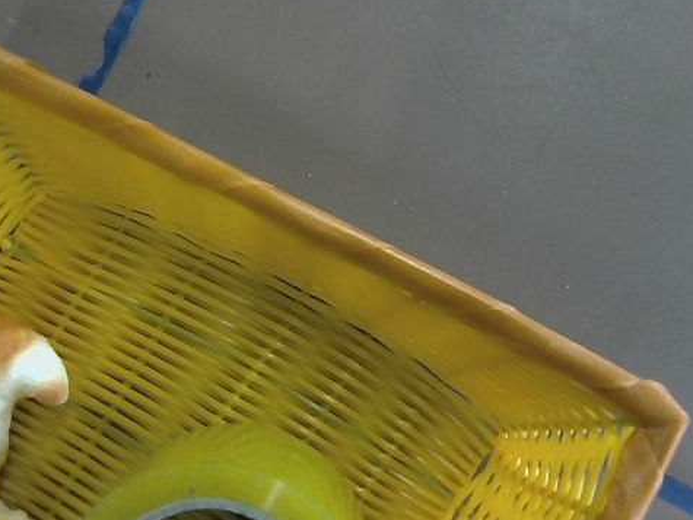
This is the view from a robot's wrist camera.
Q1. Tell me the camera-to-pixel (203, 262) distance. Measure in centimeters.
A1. Approximately 27.8cm.

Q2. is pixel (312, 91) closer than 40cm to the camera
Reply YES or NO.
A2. YES.

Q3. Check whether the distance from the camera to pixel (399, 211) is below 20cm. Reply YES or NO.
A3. NO.

